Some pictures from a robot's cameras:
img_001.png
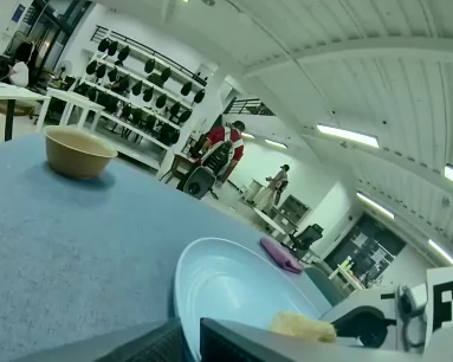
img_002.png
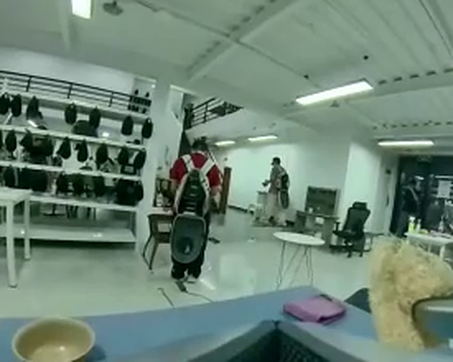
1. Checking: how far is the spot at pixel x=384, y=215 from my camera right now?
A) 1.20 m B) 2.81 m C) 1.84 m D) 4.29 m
D)
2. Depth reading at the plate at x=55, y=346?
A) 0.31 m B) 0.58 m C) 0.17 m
A)
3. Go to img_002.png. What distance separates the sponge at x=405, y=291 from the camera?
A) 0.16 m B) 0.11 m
A)
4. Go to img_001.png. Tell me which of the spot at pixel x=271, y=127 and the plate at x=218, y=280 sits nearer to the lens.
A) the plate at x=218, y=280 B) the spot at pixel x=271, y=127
A)
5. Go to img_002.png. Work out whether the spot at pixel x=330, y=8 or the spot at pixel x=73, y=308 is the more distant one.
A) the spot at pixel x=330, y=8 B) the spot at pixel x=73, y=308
A)
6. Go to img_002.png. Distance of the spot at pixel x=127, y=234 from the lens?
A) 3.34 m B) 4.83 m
A)
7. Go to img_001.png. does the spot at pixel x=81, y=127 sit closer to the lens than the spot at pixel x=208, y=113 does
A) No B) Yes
B)
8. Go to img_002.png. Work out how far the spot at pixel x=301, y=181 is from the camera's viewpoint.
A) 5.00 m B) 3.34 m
A)
